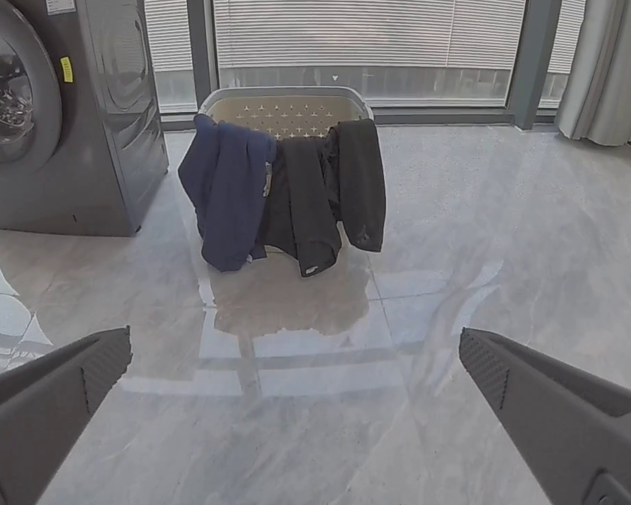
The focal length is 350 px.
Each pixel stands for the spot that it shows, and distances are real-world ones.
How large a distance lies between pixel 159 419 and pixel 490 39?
5.944 feet

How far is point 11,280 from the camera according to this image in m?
0.75

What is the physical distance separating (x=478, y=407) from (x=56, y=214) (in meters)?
1.07

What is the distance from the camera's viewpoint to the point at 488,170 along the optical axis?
1.24 meters

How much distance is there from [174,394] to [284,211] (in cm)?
42.1

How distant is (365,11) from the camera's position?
3.979 ft

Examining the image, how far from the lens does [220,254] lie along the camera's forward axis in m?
0.78

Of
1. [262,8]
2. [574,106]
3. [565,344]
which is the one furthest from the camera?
[574,106]

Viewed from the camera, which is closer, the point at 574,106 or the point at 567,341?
the point at 567,341

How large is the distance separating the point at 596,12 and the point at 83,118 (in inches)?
74.38

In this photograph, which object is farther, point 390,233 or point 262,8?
point 262,8

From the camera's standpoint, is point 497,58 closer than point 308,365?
No

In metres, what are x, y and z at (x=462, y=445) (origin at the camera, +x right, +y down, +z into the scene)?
(0.249, 0.340, 0.583)

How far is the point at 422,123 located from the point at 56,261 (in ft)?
4.93

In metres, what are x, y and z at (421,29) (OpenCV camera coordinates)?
(0.480, -0.921, 1.288)

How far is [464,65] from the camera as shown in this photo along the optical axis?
142.2 centimetres

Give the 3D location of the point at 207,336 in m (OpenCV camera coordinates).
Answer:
(-0.217, 0.177, 0.722)

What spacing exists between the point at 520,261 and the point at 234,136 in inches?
31.08

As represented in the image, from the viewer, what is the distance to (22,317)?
0.68m

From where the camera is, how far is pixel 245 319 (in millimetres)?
758

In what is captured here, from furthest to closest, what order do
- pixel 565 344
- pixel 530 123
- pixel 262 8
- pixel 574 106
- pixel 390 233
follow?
1. pixel 530 123
2. pixel 574 106
3. pixel 262 8
4. pixel 390 233
5. pixel 565 344

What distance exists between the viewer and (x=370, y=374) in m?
0.68

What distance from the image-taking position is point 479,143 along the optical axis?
1.40 meters
